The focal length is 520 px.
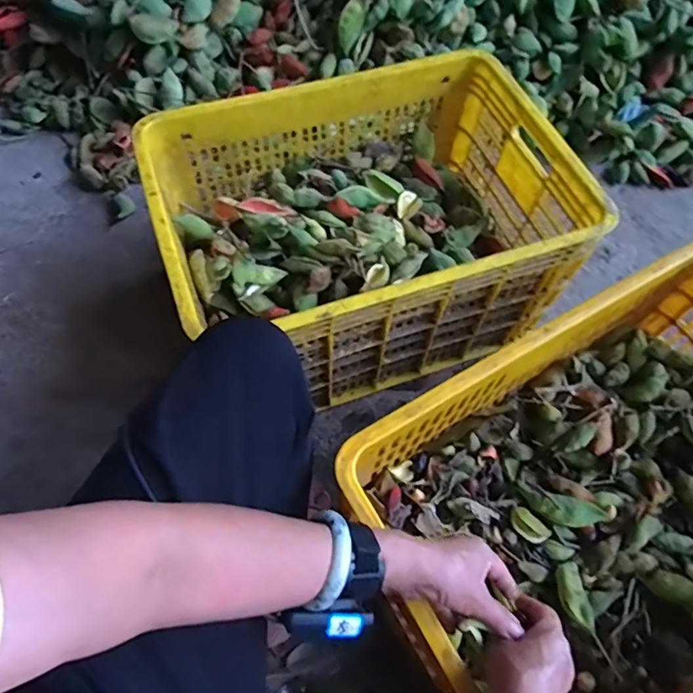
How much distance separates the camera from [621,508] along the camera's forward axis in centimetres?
67.9

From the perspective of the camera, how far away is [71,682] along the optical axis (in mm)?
346

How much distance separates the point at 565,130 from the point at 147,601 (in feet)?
4.214

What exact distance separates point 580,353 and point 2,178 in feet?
4.006

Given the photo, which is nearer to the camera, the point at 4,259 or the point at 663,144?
the point at 4,259

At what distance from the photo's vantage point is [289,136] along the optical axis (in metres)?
0.859

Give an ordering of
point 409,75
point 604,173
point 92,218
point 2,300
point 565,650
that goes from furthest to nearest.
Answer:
point 604,173 → point 92,218 → point 2,300 → point 409,75 → point 565,650

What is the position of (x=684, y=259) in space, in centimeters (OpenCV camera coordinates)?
(43.4, -11.2, 66.3)

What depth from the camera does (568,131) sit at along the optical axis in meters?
1.200

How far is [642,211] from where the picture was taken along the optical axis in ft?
3.711

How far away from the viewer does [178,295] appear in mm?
610

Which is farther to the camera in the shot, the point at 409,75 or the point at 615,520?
the point at 409,75

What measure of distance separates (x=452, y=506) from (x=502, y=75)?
68.6cm

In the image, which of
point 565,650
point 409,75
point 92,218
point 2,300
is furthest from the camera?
point 92,218

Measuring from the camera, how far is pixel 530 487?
0.700 metres

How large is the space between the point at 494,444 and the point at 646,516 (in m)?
0.209

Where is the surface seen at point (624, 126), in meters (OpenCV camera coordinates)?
(0.594, -0.469, 1.100)

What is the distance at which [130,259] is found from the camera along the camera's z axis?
40.62 inches

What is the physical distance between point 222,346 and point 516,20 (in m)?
1.123

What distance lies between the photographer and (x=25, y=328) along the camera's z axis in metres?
0.954

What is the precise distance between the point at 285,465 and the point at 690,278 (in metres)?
0.613

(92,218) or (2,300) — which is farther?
(92,218)

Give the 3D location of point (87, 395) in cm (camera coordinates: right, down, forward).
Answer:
(-45.0, 8.5, 89.6)
